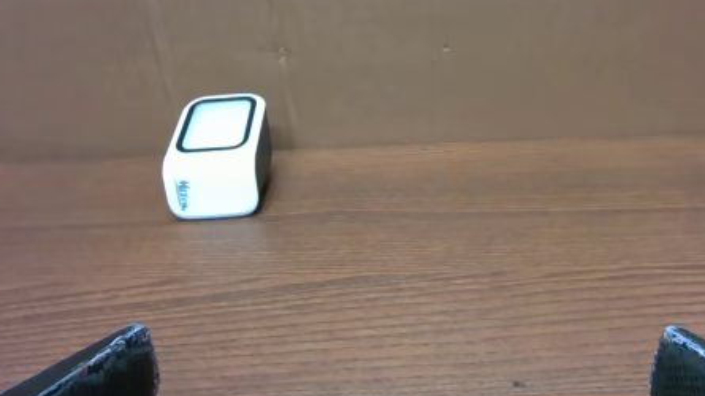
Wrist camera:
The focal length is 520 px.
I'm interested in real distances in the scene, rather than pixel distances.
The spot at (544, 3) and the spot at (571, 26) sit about 4.1 centimetres from each other.
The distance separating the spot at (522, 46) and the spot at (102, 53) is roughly 50.0 centimetres.
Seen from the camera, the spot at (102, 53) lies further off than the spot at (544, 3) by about 9.8 centimetres.
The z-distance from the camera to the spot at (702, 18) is 52.3 centimetres.
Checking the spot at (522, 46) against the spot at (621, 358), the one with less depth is the spot at (621, 358).
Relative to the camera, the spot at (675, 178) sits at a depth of 49.5 centimetres.
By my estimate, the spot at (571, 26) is 54.7 centimetres from the camera.
